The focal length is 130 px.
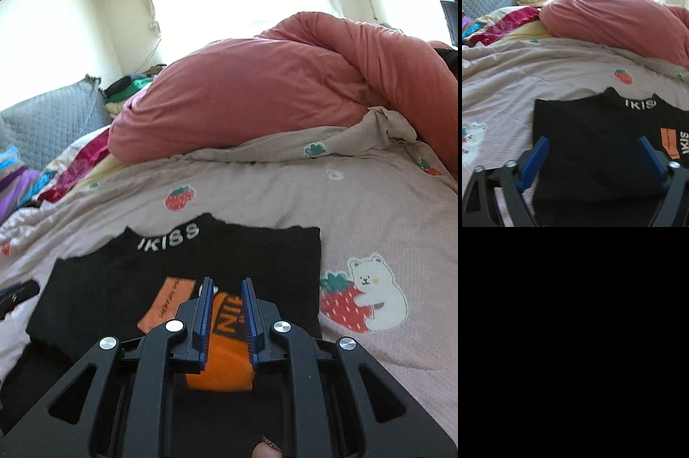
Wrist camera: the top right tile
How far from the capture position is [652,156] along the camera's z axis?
7.8cm

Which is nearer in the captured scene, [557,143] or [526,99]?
[557,143]

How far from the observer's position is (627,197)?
12.6 centimetres

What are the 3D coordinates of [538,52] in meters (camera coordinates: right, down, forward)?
(-0.105, -0.163, 0.309)

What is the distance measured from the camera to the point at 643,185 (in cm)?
13.7

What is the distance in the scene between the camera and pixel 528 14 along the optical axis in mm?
610

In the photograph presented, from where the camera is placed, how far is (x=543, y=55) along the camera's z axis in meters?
0.314

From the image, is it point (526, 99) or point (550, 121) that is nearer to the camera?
point (550, 121)

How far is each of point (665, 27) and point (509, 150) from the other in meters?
0.572

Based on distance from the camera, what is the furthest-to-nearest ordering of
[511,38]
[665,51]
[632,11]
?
[511,38], [665,51], [632,11]

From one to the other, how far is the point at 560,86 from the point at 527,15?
72.8cm

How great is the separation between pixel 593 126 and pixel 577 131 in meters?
0.032

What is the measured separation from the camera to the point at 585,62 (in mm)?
350

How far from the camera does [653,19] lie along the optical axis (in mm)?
289

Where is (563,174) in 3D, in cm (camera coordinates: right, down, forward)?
(-1.7, 7.3, 14.1)

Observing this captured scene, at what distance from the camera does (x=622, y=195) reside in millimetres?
125

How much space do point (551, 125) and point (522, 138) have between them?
0.170 feet

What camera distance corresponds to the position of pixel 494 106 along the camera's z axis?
0.718 feet

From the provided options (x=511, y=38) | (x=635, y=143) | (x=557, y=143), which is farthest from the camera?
(x=511, y=38)

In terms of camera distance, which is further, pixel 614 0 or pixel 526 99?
pixel 614 0

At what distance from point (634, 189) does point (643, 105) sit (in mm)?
186

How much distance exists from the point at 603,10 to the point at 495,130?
474 millimetres

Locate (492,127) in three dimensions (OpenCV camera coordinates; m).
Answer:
(-0.148, 0.027, 0.190)
